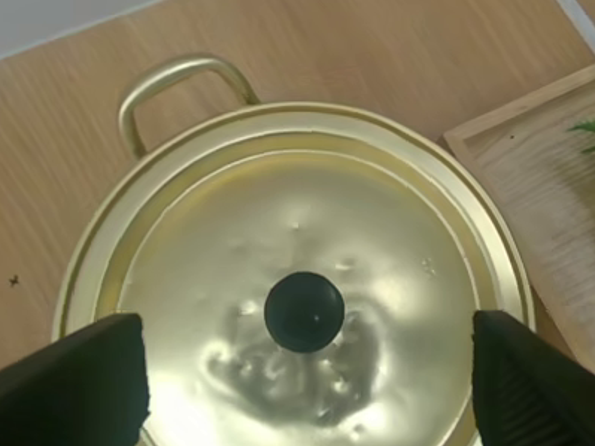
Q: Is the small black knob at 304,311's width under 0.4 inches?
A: No
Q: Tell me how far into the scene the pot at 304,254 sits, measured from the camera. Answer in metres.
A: Roughly 0.217 metres
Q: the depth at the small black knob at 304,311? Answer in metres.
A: Roughly 0.184 metres
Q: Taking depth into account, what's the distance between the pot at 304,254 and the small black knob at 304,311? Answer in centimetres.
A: Roughly 3.6 centimetres
